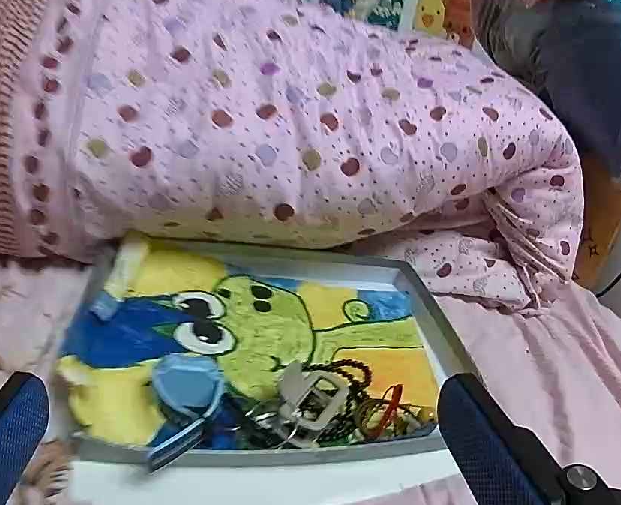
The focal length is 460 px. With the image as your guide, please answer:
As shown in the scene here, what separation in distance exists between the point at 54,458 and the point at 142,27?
1.341 ft

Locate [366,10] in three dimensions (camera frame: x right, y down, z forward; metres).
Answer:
(0.172, -0.651, 1.131)

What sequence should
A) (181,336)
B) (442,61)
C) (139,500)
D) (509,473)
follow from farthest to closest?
(442,61) > (181,336) > (139,500) > (509,473)

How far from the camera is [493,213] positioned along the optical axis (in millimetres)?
581

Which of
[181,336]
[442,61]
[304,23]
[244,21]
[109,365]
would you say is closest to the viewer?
[109,365]

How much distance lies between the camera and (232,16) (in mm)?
459

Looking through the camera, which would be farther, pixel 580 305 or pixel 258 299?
pixel 580 305

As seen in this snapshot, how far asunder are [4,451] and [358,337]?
1.359 ft

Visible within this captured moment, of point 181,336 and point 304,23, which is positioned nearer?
point 181,336

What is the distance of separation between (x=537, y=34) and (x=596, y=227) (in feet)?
1.04

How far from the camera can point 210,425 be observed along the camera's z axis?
0.29 m

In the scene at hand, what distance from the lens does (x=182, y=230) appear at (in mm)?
454

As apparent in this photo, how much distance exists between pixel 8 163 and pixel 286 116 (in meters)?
0.26

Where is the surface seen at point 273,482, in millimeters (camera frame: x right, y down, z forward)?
(-22, 169, 309)

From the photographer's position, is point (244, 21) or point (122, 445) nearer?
point (122, 445)

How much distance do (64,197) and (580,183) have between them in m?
0.60

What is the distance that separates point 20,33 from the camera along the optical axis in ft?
1.14

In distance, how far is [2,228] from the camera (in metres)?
0.37

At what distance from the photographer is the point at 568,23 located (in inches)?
21.77

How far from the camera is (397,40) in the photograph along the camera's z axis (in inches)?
23.89

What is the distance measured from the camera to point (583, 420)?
407 mm

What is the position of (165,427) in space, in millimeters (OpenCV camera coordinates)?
(-104, 131, 312)

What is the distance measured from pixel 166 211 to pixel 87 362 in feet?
0.51
